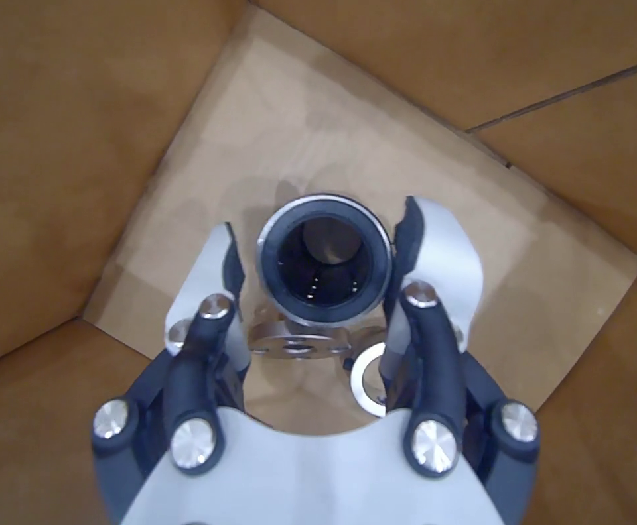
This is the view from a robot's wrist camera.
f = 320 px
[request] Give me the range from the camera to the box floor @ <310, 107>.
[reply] Looking through the camera, the box floor @ <310, 107> is about 174 mm away.
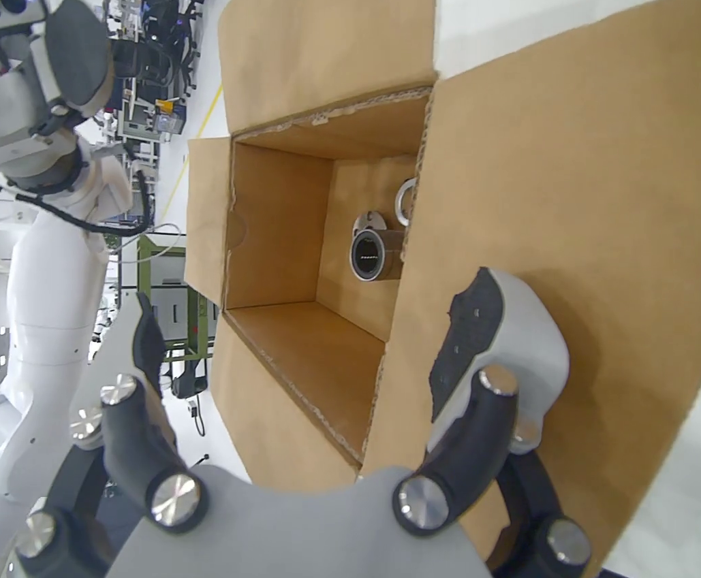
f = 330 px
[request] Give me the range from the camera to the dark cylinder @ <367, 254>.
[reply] Looking through the camera, the dark cylinder @ <367, 254> is about 327 mm away.
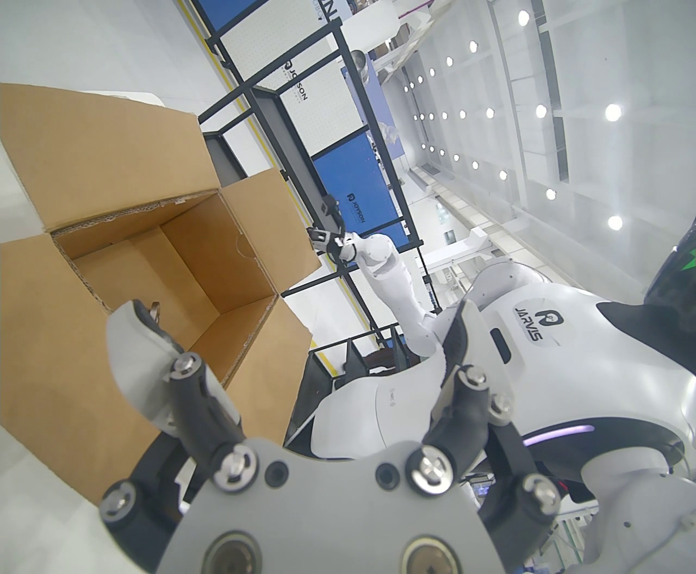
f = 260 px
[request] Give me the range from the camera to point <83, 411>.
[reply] Looking through the camera, point <83, 411> is about 167 mm away.
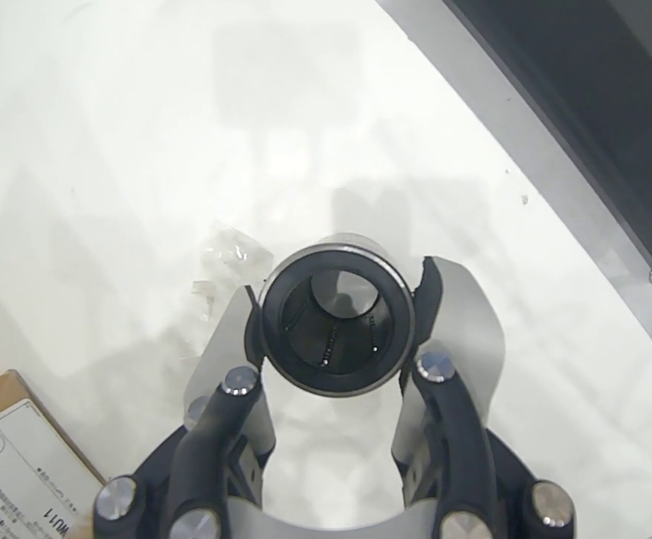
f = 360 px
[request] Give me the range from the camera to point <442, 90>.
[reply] Looking through the camera, point <442, 90> is about 158 mm away.
